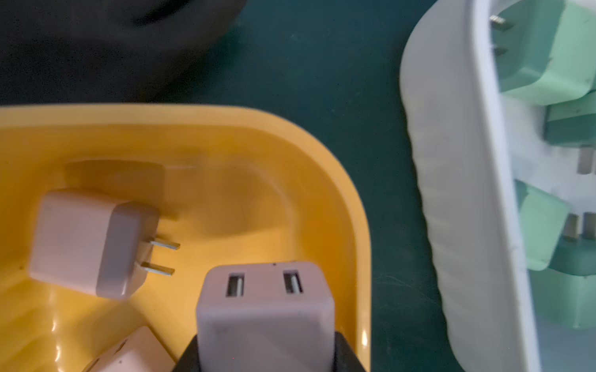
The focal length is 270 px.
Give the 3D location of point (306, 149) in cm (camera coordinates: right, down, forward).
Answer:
(0.2, -1.1, 9.0)

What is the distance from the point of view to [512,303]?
11.1 centimetres

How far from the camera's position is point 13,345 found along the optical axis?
0.364 ft

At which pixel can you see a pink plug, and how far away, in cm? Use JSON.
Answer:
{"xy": [264, 324], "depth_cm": 7.1}

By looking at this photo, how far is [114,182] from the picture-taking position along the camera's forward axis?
0.130 meters

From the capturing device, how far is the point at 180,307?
0.144m

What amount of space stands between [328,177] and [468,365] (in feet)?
0.455

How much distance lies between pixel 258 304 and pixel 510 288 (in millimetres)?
98

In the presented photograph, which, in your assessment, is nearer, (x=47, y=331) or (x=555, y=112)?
(x=47, y=331)

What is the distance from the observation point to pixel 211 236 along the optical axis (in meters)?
0.144

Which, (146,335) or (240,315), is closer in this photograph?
(240,315)

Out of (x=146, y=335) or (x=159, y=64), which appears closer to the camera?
(x=159, y=64)

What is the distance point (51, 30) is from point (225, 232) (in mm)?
115

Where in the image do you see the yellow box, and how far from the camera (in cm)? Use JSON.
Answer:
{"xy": [138, 114], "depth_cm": 8.0}

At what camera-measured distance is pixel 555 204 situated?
159 millimetres

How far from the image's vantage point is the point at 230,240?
147 mm

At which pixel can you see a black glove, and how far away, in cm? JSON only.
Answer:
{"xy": [57, 12], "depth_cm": 9.7}

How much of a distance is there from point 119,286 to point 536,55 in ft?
0.735

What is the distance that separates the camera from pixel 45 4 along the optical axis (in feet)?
0.312

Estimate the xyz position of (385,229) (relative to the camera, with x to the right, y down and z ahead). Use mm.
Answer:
(52, 25, 168)
